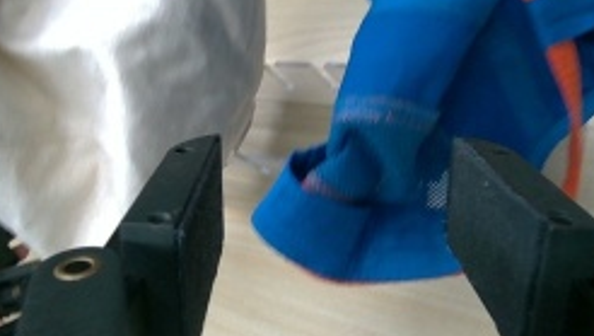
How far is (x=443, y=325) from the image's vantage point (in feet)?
1.012

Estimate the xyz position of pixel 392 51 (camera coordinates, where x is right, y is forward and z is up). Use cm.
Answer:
(3.0, 16.6, 3.7)

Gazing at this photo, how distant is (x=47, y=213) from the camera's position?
0.228m

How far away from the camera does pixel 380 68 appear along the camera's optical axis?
0.167 m

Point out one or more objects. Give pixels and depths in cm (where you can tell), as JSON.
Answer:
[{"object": "white hat", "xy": [107, 71], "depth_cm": 20.1}, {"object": "blue hat", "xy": [457, 71]}]

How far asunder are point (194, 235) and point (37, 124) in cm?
16.9

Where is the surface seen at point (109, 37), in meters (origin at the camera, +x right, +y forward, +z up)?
(-0.072, 0.197, 0.050)

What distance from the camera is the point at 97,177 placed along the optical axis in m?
0.234

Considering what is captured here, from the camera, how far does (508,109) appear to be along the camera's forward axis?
0.186 meters

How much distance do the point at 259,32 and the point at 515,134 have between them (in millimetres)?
128

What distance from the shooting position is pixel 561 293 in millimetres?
73

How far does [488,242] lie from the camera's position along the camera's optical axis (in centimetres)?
8.7

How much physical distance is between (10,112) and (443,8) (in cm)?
17.0

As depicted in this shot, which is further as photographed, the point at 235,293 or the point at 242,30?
the point at 235,293

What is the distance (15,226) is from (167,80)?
0.092 m

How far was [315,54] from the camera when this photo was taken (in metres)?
0.413

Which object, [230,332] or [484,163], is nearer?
[484,163]

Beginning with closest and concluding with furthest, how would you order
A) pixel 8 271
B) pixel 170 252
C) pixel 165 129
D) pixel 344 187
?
pixel 170 252 → pixel 344 187 → pixel 165 129 → pixel 8 271
